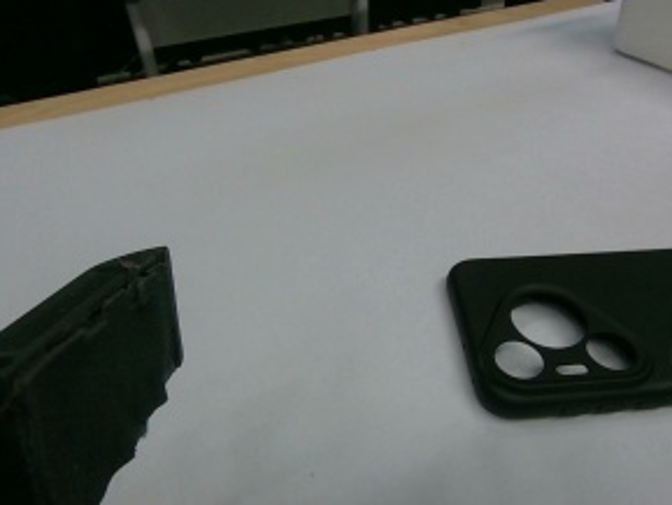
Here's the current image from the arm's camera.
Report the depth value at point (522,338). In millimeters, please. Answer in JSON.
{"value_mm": 189}

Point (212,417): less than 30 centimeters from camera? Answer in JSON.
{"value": true}

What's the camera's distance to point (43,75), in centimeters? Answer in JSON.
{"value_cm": 159.6}

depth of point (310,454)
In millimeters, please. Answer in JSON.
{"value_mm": 168}

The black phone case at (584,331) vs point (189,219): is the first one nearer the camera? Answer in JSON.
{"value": true}

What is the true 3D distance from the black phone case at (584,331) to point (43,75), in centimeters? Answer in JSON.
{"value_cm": 180.4}

